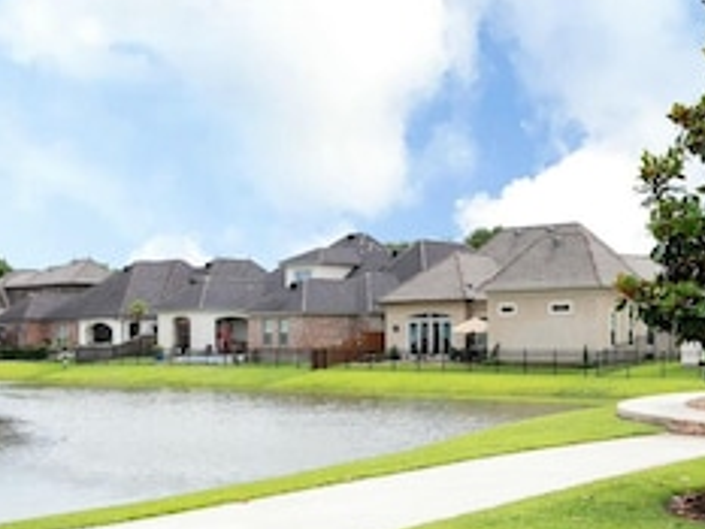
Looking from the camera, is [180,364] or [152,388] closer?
[152,388]

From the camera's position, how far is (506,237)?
5144 centimetres

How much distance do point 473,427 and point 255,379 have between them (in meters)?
20.0

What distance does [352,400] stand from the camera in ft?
107

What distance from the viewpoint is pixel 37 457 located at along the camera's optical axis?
20.2 metres

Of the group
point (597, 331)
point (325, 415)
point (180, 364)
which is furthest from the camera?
point (180, 364)

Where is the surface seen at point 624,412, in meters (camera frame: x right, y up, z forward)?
(4.67, -2.54, 17.79)

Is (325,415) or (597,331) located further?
(597,331)

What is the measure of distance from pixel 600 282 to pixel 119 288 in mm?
36844

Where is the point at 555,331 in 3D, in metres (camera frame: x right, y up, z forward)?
(8.27, -2.71, 42.43)

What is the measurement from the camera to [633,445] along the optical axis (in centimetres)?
1415

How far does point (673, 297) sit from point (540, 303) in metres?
34.7

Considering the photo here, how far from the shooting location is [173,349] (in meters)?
61.5

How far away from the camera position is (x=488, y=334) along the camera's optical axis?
45010 mm

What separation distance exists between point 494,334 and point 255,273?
24152 mm

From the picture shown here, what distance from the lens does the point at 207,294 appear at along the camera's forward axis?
204ft

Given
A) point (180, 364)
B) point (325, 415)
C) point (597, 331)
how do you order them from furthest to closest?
point (180, 364) > point (597, 331) > point (325, 415)

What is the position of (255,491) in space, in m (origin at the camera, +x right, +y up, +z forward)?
(-1.07, -2.58, 12.27)

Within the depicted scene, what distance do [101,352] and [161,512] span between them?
49.3 metres

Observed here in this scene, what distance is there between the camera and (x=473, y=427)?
22.9 m

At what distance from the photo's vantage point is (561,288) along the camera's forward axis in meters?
42.2

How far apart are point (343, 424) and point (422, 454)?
32.7 ft
